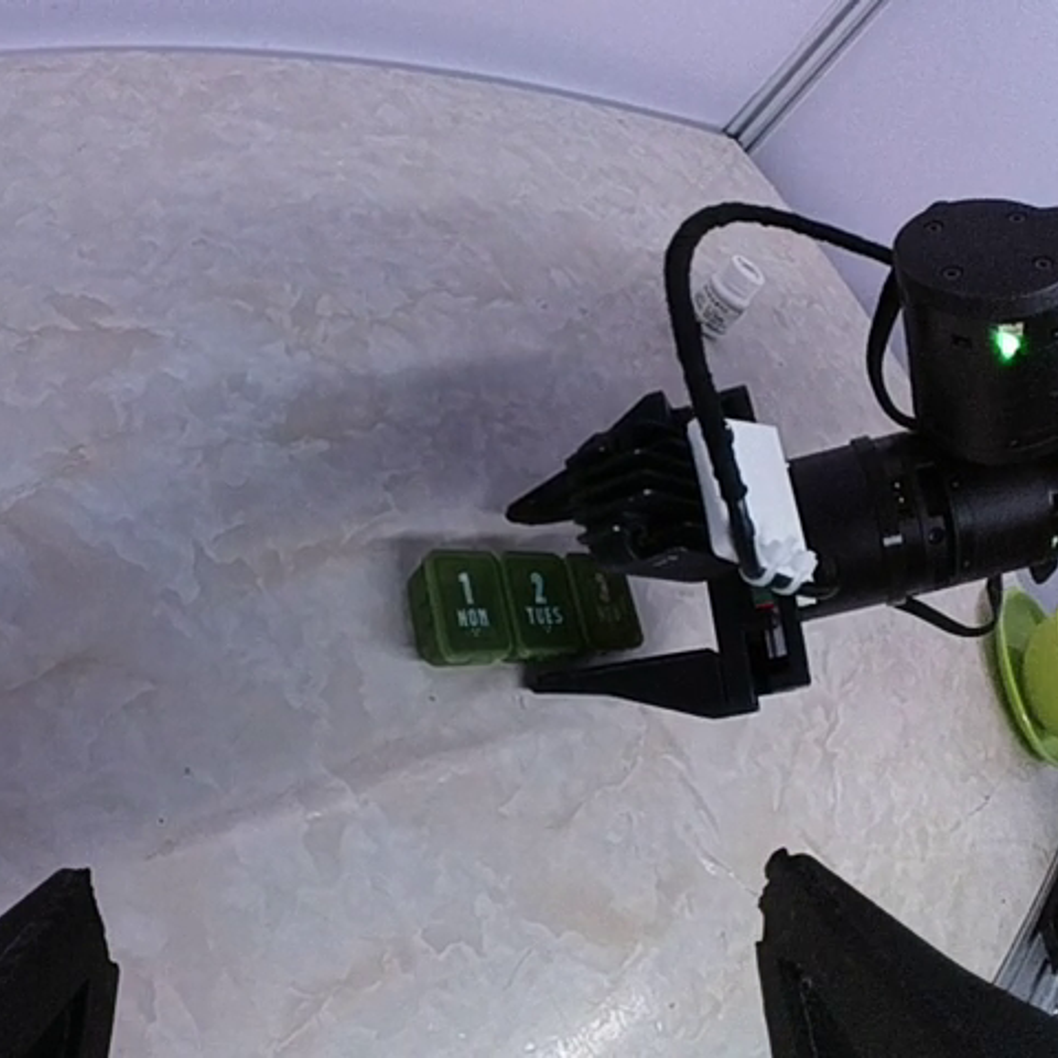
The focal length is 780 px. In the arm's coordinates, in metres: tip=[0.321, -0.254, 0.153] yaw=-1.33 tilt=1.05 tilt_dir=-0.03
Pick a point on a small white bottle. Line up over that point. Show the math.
Small white bottle: at (732, 287)
Going straight down, the gripper lands at: (229, 926)
Gap right in the image ≈ 0.257 m
Gap up in the image ≈ 0.343 m
Image right, in the arm's axes = (cos(yaw), sin(yaw)) = (cos(-1.33), sin(-1.33)) = (0.238, -0.971)
Image up, in the arm's axes = (-sin(yaw), cos(yaw)) = (0.971, 0.238)
Move = gap right × image right + gap up × image up = 0.257 × (0.238, -0.971) + 0.343 × (0.971, 0.238) = (0.394, -0.168) m
Goal = tip + move = (0.321, -0.254) + (0.394, -0.168) = (0.715, -0.422) m
Distance to move = √(0.394² + (-0.168)²) = 0.428 m
Lined up to begin with (within 0.02 m)? 0.428 ≥ 0.02, so no
